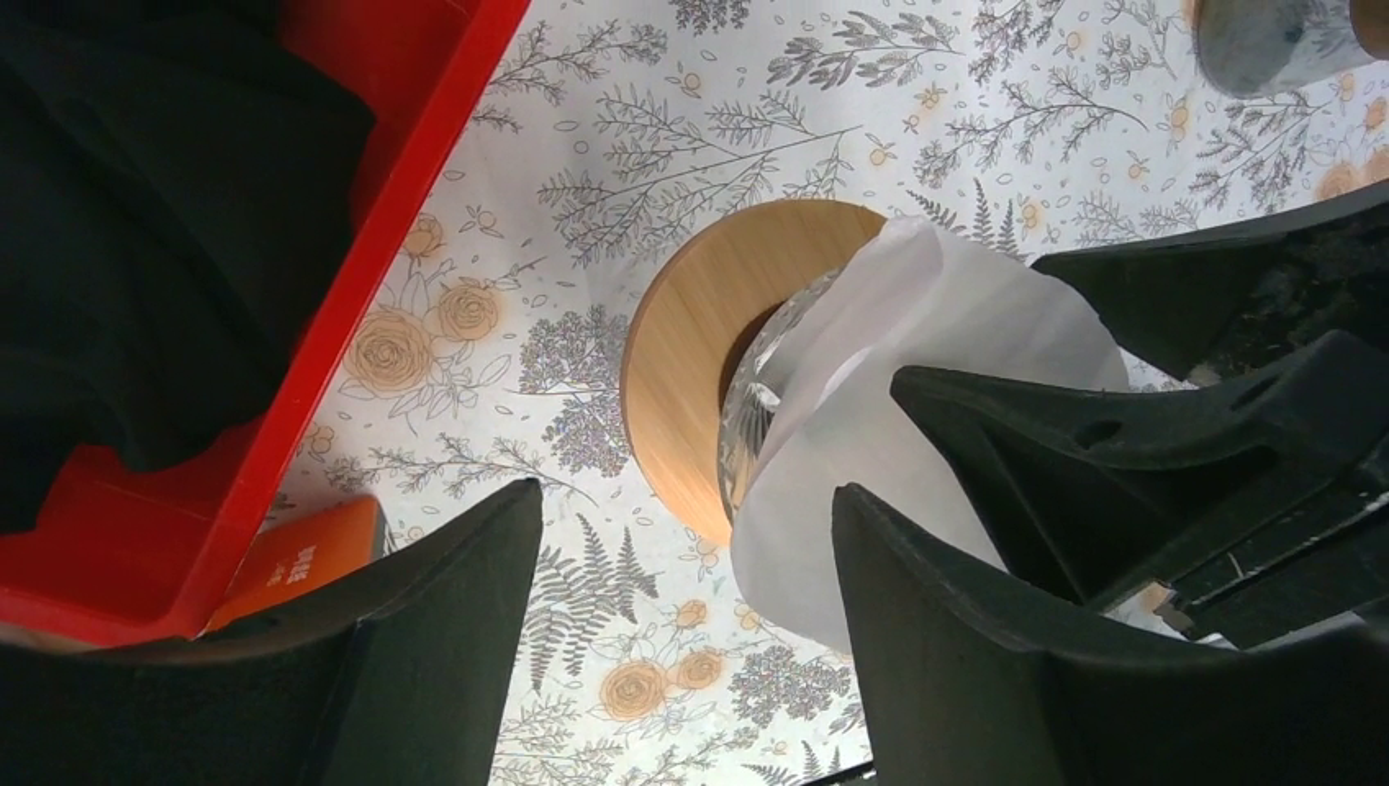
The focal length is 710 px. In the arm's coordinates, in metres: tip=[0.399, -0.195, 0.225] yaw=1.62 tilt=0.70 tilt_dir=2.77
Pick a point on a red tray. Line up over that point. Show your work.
Red tray: pixel (123, 565)
Spot straight below the gripper: (611, 405)
Error right in the image ≈ -0.174 m
Error up in the image ≈ -0.074 m
Image right, in the arm's axes = (cos(yaw), sin(yaw)) = (cos(1.62), sin(1.62)) = (-0.049, 0.999)
Image up, in the arm's axes = (-sin(yaw), cos(yaw)) = (-0.999, -0.049)
Move = error right × image right + error up × image up = -0.174 × (-0.049, 0.999) + (-0.074) × (-0.999, -0.049) = (0.082, -0.170) m
New position = tip + move = (0.399, -0.195) + (0.082, -0.170) = (0.481, -0.365) m
Length of the move = √(0.082² + (-0.170)²) = 0.189 m
Lined up before the move (within 0.02 m)? 0.189 ≥ 0.02, so no
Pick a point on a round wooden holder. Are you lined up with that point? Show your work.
Round wooden holder: pixel (778, 244)
Spot straight below the gripper: (611, 405)
Error right in the image ≈ 0.051 m
Error up in the image ≈ 0.049 m
Image right, in the arm's axes = (cos(yaw), sin(yaw)) = (cos(1.62), sin(1.62)) = (-0.049, 0.999)
Image up, in the arm's axes = (-sin(yaw), cos(yaw)) = (-0.999, -0.049)
Move = error right × image right + error up × image up = 0.051 × (-0.049, 0.999) + 0.049 × (-0.999, -0.049) = (-0.051, 0.049) m
New position = tip + move = (0.399, -0.195) + (-0.051, 0.049) = (0.348, -0.146) m
Length of the move = √((-0.051)² + 0.049²) = 0.071 m
Lined up (within 0.02 m)? 0.071 ≥ 0.02, so no
